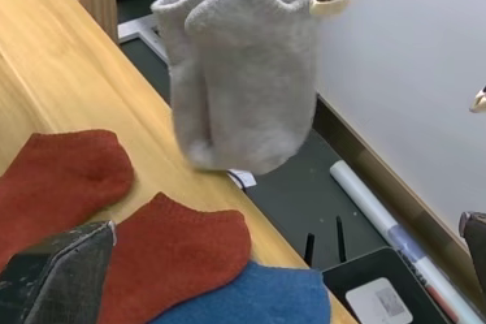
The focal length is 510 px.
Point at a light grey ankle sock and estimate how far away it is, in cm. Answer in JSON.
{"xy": [254, 30], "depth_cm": 28.6}
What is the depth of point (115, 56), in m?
0.492
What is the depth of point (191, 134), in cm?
38.5
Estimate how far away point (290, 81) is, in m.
0.326
